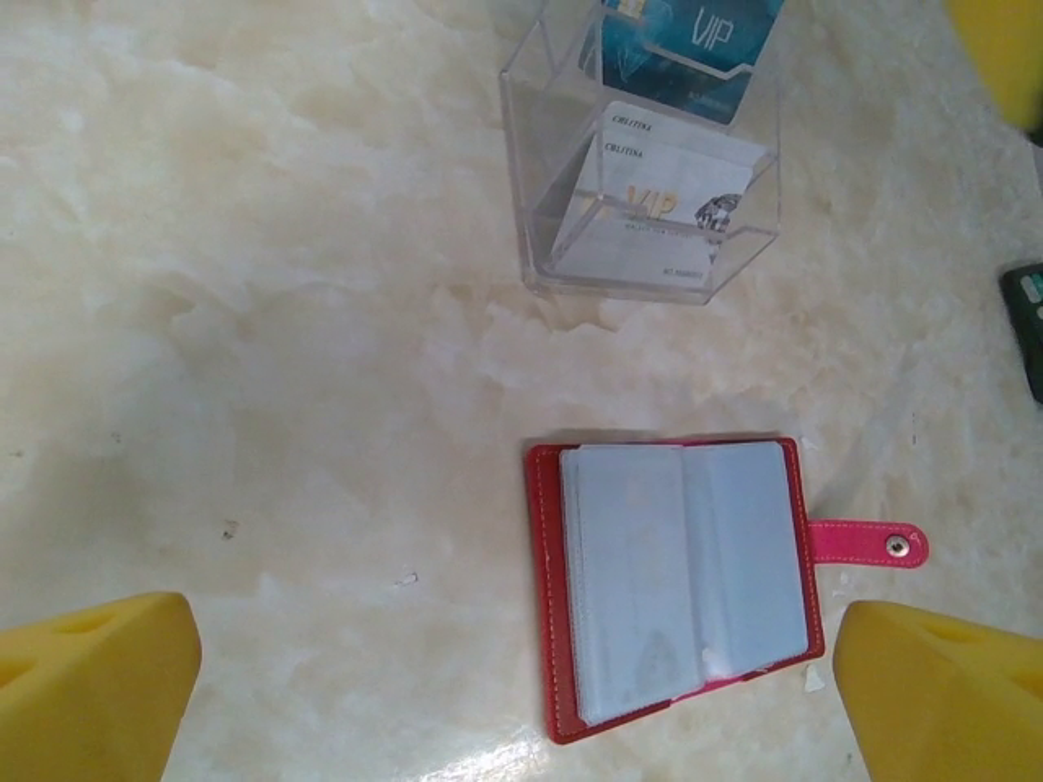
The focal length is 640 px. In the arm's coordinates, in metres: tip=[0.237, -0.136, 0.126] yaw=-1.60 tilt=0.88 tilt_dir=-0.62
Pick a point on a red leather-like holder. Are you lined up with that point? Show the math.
Red leather-like holder: pixel (827, 541)
Spot straight below the gripper: (293, 591)
Error right in the image ~ 0.253 m
Error up in the image ~ 0.016 m
Image right, in the arm's axes = (cos(yaw), sin(yaw)) = (cos(-1.60), sin(-1.60)) = (-0.029, -1.000)
Image up, in the arm's axes = (-sin(yaw), cos(yaw)) = (1.000, -0.029)
Move = error right * image right + error up * image up = 0.253 * (-0.029, -1.000) + 0.016 * (1.000, -0.029) = (0.009, -0.253) m
Goal = tip + move = (0.237, -0.136) + (0.009, -0.253) = (0.246, -0.389) m
Distance to move = sqrt(0.009**2 + (-0.253)**2) = 0.253 m
Lined up (within 0.02 m)? 0.253 >= 0.02, so no
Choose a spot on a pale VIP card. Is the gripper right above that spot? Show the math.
Pale VIP card: pixel (678, 171)
Spot straight below the gripper: (293, 591)
Error right in the image ~ 0.124 m
Error up in the image ~ 0.158 m
Image right, in the arm's axes = (cos(yaw), sin(yaw)) = (cos(-1.60), sin(-1.60)) = (-0.029, -1.000)
Image up, in the arm's axes = (-sin(yaw), cos(yaw)) = (1.000, -0.029)
Move = error right * image right + error up * image up = 0.124 * (-0.029, -1.000) + 0.158 * (1.000, -0.029) = (0.154, -0.129) m
Goal = tip + move = (0.237, -0.136) + (0.154, -0.129) = (0.391, -0.265) m
Distance to move = sqrt(0.154**2 + (-0.129)**2) = 0.201 m
Lined up (within 0.02 m)? 0.201 >= 0.02, so no
